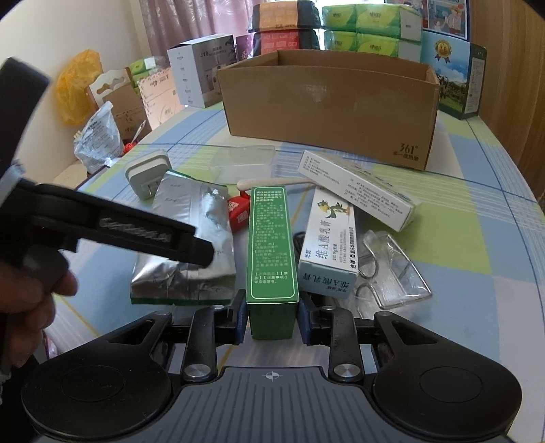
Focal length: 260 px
(1) Can I get the width of the green box at (271, 245)?
Solution: 26 mm
(2) How far from the camera would you say the open cardboard box at (327, 109) is?
Solution: 312 mm
(3) If I'm looking through this camera, how far away is the long white box at (358, 191)?
Solution: 221 mm
